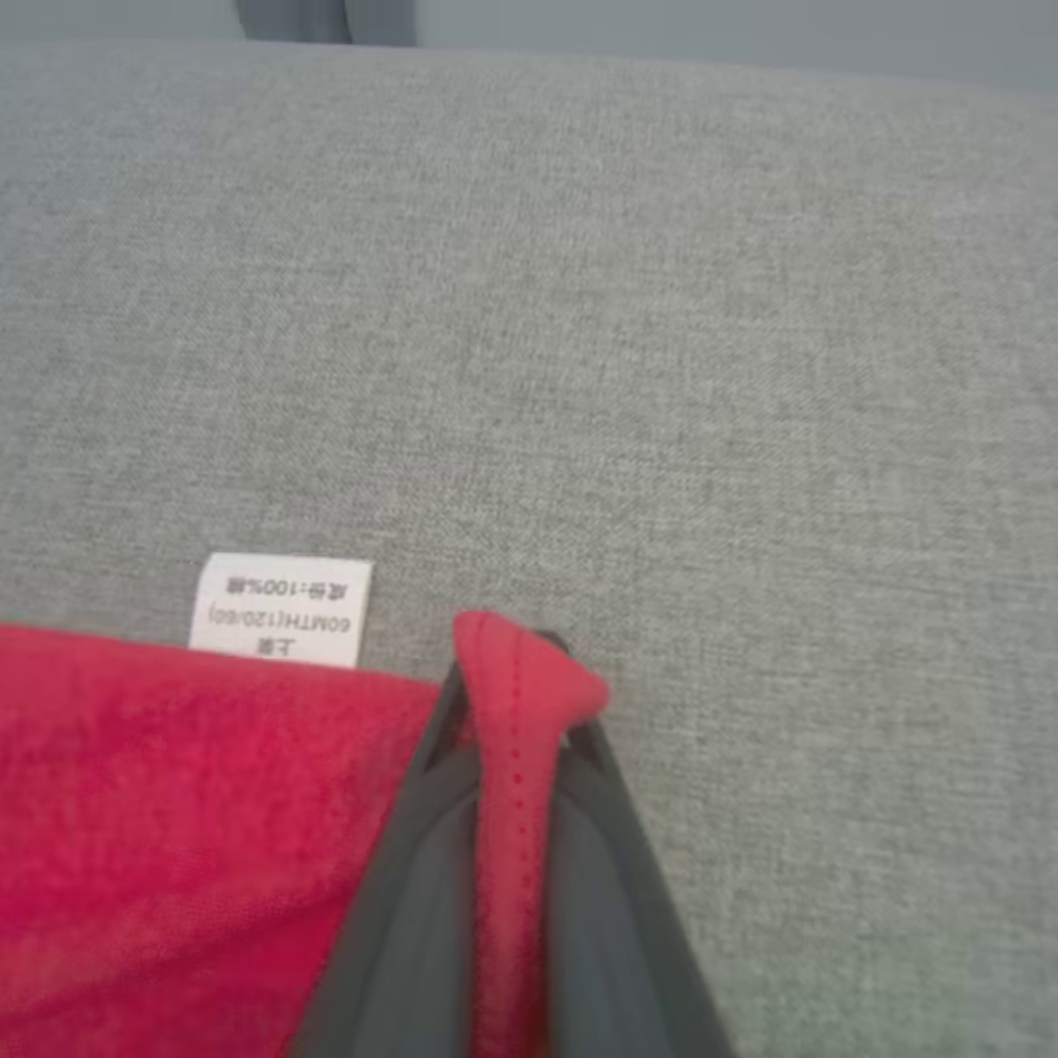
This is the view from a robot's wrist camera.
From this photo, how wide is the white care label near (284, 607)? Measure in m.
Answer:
Roughly 0.016 m.
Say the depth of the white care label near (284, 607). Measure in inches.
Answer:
It's roughly 4.3 in from the lens.
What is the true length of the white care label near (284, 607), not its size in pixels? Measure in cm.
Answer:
2.6 cm or so.
